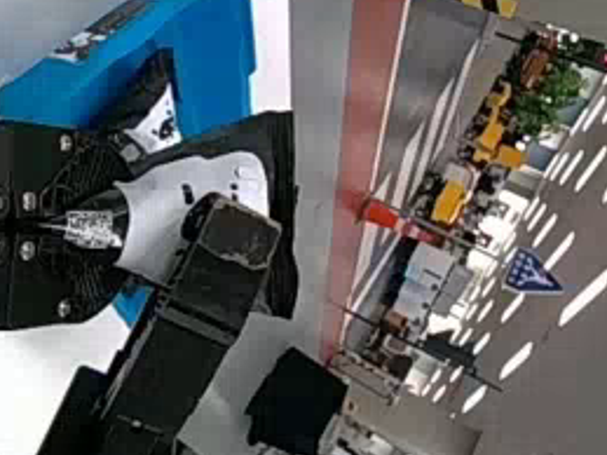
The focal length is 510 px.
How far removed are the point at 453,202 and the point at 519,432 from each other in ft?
12.832

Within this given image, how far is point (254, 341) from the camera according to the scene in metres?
3.990

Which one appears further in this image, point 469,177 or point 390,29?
point 469,177

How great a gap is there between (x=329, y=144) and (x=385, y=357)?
534.5cm

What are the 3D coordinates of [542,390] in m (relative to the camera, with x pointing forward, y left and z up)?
(5.204, -2.418, -1.655)

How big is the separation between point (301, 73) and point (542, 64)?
26.755 ft

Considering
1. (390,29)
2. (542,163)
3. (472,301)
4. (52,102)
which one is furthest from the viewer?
(542,163)

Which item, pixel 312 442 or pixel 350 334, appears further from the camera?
pixel 350 334

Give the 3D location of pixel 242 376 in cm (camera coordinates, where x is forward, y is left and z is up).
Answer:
(416.2, 50.5, -122.6)

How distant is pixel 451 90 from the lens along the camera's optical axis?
6415 mm

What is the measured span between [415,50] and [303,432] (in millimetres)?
3567

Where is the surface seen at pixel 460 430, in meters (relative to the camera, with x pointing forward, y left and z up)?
(6.705, -2.051, -2.663)

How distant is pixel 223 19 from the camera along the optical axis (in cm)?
44.4

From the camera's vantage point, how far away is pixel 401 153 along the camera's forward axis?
5.574 metres

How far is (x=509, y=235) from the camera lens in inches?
347.07

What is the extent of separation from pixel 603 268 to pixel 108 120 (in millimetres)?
6034

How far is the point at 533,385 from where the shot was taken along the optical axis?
18.167 ft

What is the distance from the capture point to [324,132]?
129.93 inches

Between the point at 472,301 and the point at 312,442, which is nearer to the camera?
the point at 312,442

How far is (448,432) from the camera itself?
263.80 inches

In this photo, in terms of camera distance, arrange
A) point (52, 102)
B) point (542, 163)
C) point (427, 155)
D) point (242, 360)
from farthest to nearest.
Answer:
point (542, 163), point (427, 155), point (242, 360), point (52, 102)

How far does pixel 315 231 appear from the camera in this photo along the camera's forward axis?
412.7cm

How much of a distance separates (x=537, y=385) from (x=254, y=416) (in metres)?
2.988
